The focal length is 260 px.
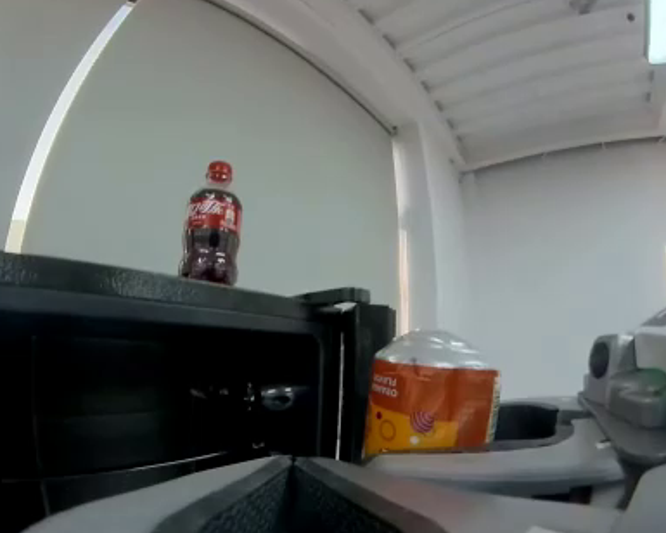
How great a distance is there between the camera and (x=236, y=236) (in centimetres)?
27.2

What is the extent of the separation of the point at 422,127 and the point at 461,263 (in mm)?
1098

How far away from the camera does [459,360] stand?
101 mm

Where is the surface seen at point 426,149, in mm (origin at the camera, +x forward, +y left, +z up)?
(1911, -684, 865)

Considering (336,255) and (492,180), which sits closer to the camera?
(336,255)

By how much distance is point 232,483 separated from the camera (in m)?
0.062

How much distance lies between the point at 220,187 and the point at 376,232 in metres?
1.312

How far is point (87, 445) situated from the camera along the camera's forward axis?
0.239m

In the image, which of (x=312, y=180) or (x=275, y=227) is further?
(x=312, y=180)

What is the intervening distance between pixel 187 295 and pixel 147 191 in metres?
0.678

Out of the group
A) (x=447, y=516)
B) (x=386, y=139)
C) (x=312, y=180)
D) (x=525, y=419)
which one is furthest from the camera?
(x=386, y=139)

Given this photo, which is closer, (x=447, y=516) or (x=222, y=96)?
(x=447, y=516)

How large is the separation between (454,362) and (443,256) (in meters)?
1.795

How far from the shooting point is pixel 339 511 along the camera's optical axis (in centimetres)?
6.0

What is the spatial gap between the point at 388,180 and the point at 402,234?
369mm

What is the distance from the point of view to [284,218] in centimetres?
101.3

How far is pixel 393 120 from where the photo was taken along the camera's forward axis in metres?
1.965

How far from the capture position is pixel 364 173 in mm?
1556

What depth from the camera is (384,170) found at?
1.782 m

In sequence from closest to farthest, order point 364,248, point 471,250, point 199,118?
point 199,118, point 364,248, point 471,250

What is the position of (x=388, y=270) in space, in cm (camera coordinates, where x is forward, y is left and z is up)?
(156.5, -32.6, -2.0)

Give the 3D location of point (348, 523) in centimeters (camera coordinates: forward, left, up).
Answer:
(5.6, -0.8, -7.7)

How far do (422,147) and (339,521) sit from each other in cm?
214.2
